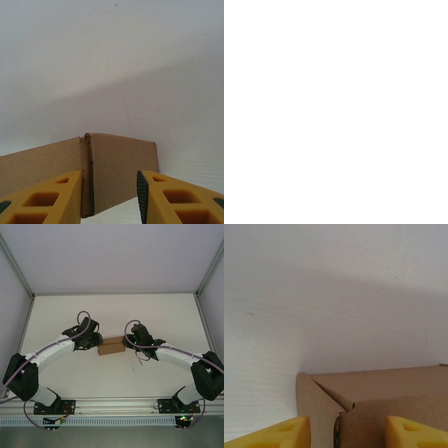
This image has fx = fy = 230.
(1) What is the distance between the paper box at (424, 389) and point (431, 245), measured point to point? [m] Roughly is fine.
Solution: Roughly 0.16 metres
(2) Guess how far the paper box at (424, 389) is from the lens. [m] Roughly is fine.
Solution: Roughly 0.12 metres
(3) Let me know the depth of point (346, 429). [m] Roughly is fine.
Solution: Roughly 0.09 metres
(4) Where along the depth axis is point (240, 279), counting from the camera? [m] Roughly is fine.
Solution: Roughly 0.17 metres
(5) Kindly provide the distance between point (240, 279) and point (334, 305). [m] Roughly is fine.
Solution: Roughly 0.07 metres
